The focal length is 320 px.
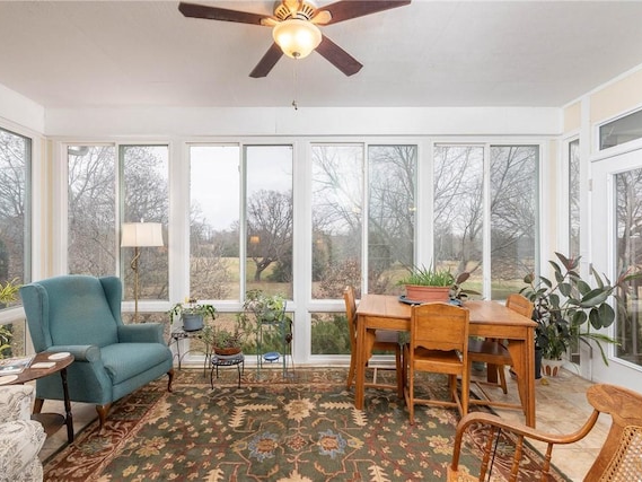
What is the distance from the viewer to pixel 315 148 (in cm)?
358

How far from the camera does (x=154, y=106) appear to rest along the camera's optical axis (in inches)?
133

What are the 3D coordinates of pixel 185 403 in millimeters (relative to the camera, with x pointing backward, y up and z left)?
(-2594, -1352, 1131)

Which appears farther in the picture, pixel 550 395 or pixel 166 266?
pixel 166 266

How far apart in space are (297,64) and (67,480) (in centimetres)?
321

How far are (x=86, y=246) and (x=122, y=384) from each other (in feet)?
6.29

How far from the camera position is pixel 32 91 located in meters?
2.99

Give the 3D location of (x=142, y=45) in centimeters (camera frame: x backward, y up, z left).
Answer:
(-229, 144, 132)

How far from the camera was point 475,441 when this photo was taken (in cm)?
215

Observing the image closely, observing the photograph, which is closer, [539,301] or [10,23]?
[10,23]

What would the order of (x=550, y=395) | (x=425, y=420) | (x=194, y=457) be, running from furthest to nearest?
(x=550, y=395) → (x=425, y=420) → (x=194, y=457)

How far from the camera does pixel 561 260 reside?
3.16 m

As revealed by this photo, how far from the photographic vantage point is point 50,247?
3388 mm

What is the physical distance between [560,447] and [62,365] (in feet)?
10.7

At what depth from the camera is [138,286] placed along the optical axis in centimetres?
347

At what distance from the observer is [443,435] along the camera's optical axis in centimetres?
223

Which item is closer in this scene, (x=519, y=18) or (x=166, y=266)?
(x=519, y=18)

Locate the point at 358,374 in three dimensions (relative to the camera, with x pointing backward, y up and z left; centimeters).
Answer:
(-253, -106, -29)

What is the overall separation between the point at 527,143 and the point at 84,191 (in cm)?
499

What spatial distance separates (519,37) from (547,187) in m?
1.91

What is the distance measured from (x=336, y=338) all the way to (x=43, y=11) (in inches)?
141

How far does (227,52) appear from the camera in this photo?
2402 millimetres

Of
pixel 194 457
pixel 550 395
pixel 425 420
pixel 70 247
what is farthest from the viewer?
pixel 70 247
